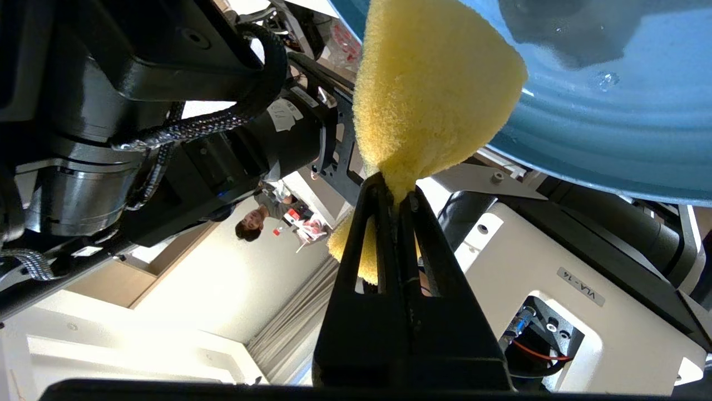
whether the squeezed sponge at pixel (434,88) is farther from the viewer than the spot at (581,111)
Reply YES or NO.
NO
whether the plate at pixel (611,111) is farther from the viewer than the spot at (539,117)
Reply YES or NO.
NO
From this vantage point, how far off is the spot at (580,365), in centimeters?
roughly 27.0 centimeters
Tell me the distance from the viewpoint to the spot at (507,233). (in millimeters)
roughly 308 millimeters
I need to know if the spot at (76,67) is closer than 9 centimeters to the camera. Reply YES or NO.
NO
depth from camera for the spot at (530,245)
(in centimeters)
roughly 30.3 centimeters
